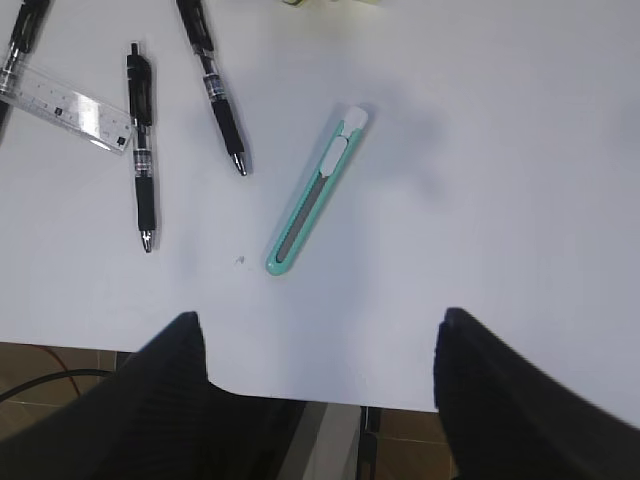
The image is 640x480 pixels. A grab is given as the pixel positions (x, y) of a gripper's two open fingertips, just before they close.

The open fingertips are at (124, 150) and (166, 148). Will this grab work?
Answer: Yes

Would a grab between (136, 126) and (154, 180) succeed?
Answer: No

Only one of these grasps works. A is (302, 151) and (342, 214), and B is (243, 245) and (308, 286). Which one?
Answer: A

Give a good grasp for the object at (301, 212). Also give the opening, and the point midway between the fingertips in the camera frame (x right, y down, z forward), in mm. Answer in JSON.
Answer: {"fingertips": [[293, 180], [340, 207]], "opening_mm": 37, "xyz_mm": [-4, -19, 339]}

